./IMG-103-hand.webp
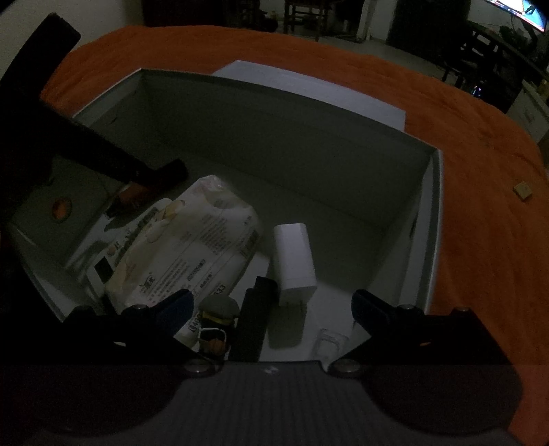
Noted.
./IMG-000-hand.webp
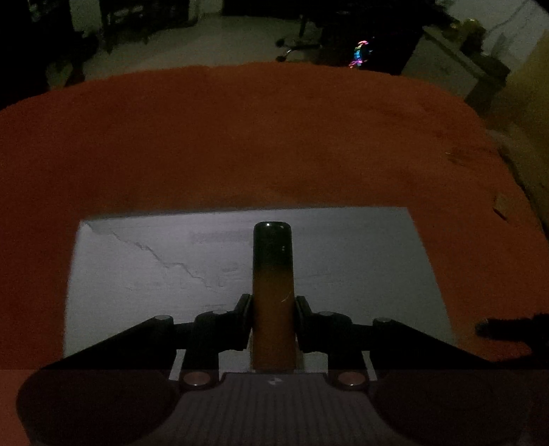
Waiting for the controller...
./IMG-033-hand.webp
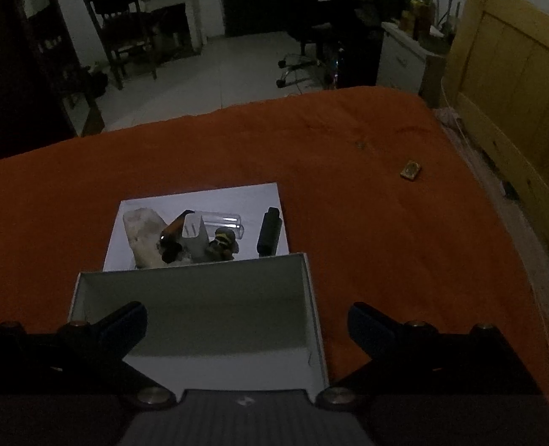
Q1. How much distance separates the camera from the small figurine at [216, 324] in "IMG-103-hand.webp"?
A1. About 20.9 centimetres from the camera.

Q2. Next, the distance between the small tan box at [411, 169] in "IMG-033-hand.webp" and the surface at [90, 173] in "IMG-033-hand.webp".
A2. Close to 88.5 centimetres.

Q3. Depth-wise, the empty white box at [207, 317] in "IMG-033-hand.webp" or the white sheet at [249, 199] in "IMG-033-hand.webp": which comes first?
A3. the empty white box

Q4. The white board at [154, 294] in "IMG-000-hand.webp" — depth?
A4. That's 19.0 centimetres.

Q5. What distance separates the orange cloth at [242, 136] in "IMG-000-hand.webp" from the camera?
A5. Estimated at 35.2 centimetres.

